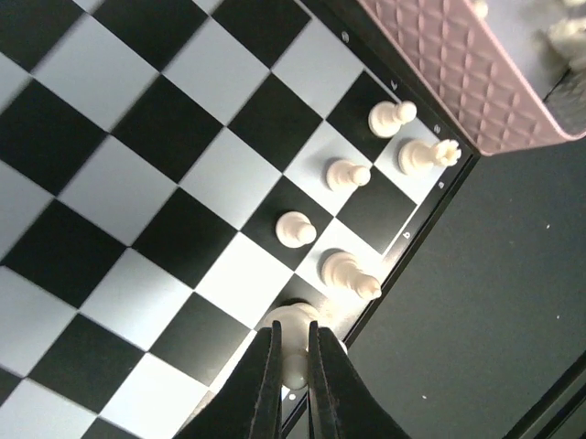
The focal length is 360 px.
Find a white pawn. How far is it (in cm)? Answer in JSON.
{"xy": [387, 116], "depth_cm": 16.0}
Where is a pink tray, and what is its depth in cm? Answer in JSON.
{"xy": [450, 48], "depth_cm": 15.9}
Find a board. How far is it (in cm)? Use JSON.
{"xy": [166, 128], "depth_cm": 14.4}
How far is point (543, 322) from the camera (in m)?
0.23
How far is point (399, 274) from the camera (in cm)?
17.8
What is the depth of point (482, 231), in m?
0.21
